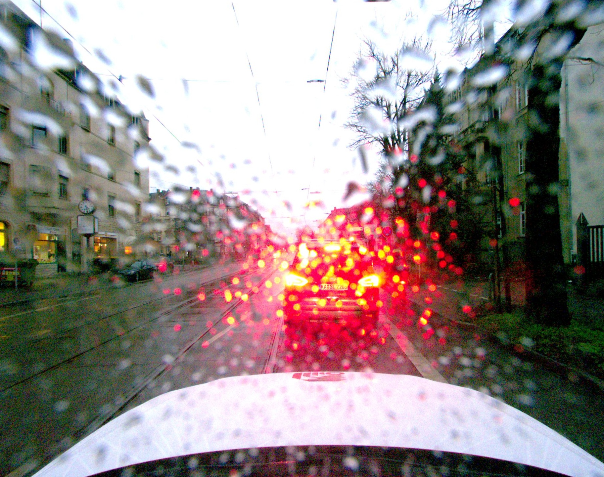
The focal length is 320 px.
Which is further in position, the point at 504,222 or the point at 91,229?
the point at 91,229

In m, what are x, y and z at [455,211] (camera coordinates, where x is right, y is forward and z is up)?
(9.78, 20.01, 1.67)

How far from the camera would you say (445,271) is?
64.2 feet

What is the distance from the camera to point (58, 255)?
24811 millimetres

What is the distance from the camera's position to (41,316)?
8.90 meters

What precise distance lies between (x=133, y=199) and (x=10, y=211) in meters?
15.7

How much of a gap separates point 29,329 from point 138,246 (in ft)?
95.7

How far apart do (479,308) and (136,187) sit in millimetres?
37787

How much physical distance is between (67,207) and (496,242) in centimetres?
2714

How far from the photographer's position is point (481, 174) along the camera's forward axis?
2168cm

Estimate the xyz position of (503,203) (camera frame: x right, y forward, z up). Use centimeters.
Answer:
(437, 679, 73)

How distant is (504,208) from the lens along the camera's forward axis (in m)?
6.75

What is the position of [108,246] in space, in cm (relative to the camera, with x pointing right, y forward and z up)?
(-1794, 3065, -77)

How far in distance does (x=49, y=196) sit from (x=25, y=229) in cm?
254

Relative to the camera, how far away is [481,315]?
6889 millimetres

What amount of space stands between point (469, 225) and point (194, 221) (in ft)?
156

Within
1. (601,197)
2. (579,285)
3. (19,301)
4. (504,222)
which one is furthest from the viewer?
(601,197)

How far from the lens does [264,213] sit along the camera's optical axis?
157 feet

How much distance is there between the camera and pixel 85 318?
8128 millimetres

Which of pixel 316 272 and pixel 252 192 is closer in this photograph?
pixel 316 272

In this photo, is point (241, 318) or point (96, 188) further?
point (96, 188)

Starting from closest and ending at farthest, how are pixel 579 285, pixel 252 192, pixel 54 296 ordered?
pixel 579 285 → pixel 54 296 → pixel 252 192

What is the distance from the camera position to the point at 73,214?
960 inches
